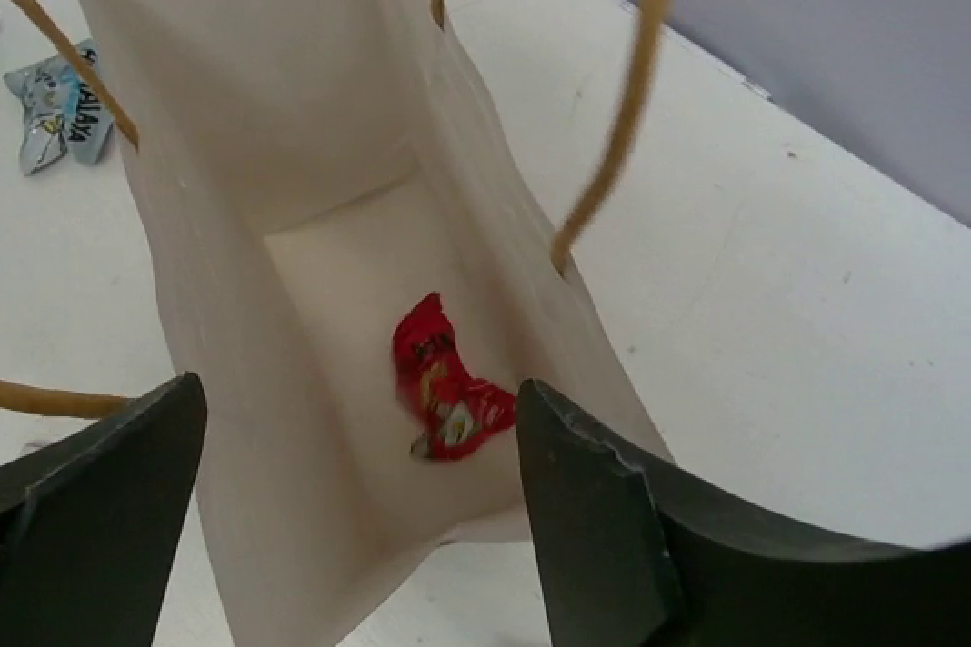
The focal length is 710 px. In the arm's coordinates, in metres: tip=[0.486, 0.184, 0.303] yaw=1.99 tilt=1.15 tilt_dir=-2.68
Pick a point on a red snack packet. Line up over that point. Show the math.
Red snack packet: pixel (459, 406)
Spot straight below the gripper: (425, 467)
Gap right in the picture ≈ 0.020 m
Gap up in the picture ≈ 0.034 m
Picture right, in the arm's axes = (cos(yaw), sin(yaw)) = (cos(1.99), sin(1.99)) = (-0.407, 0.913)
Picture up, in the arm's axes = (-sin(yaw), cos(yaw)) = (-0.913, -0.407)
Move = gap right · picture right + gap up · picture up = 0.020 · (-0.407, 0.913) + 0.034 · (-0.913, -0.407) = (-0.039, 0.004) m
Goal = tip + move = (0.486, 0.184) + (-0.039, 0.004) = (0.447, 0.188) m
Distance to move = √((-0.039)² + 0.004²) = 0.039 m
Lined up before the move (within 0.02 m)? 0.039 ≥ 0.02, so no
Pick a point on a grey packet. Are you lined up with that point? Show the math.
Grey packet: pixel (68, 119)
Spot straight below the gripper: (425, 467)
Gap right in the picture ≈ -0.238 m
Gap up in the picture ≈ 0.227 m
Picture right, in the arm's axes = (cos(yaw), sin(yaw)) = (cos(1.99), sin(1.99)) = (-0.407, 0.913)
Picture up, in the arm's axes = (-sin(yaw), cos(yaw)) = (-0.913, -0.407)
Move = gap right · picture right + gap up · picture up = -0.238 · (-0.407, 0.913) + 0.227 · (-0.913, -0.407) = (-0.110, -0.310) m
Goal = tip + move = (0.486, 0.184) + (-0.110, -0.310) = (0.376, -0.126) m
Distance to move = √((-0.110)² + (-0.310)²) = 0.329 m
Lined up (within 0.02 m)? 0.329 ≥ 0.02, so no
